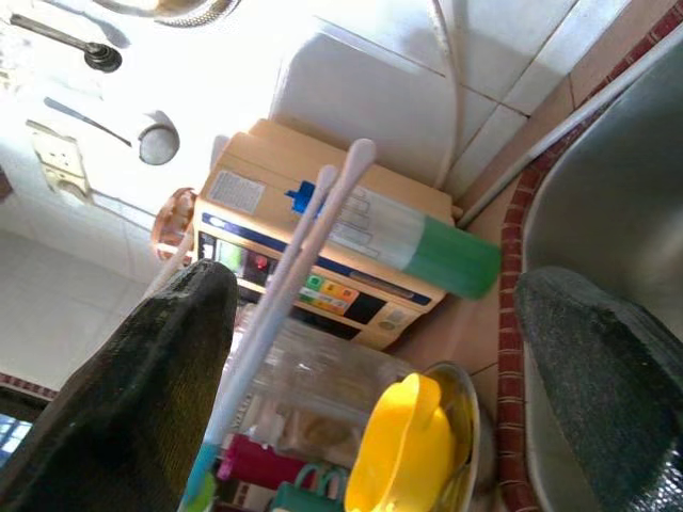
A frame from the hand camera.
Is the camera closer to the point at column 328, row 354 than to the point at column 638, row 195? No.
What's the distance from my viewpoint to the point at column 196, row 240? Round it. 46 cm.
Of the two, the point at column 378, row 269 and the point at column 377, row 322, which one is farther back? The point at column 377, row 322.
